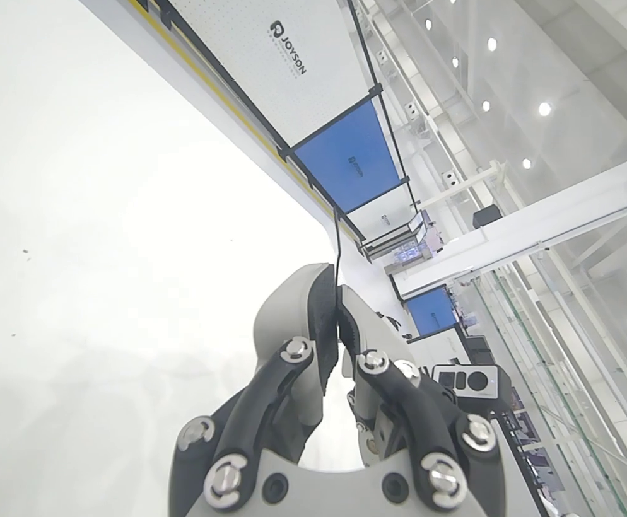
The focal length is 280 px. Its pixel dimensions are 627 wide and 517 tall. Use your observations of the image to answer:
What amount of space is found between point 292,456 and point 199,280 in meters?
0.223

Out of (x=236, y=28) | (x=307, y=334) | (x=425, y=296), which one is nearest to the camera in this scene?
(x=307, y=334)

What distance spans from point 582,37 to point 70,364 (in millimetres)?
4554

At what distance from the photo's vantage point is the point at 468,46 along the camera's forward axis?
13.448 ft

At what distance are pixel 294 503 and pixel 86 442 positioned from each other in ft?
0.532

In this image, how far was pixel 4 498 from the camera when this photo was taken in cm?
12.4

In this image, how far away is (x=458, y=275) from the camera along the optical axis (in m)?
3.189

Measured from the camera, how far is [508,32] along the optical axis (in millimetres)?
3446

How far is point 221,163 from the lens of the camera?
0.404 m

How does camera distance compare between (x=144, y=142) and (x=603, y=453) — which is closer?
(x=144, y=142)

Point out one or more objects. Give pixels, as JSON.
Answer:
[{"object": "strip", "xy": [337, 243]}]

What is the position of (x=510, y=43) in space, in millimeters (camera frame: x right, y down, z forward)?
(2453, -2647, 3463)

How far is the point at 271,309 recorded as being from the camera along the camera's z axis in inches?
4.27

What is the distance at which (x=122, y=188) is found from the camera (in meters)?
0.243

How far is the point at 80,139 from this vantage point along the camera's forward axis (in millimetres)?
229

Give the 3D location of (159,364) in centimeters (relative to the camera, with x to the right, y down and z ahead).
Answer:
(-11.1, 7.9, 20.9)

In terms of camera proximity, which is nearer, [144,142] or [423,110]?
[144,142]

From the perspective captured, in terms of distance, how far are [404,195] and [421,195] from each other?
185.0 cm
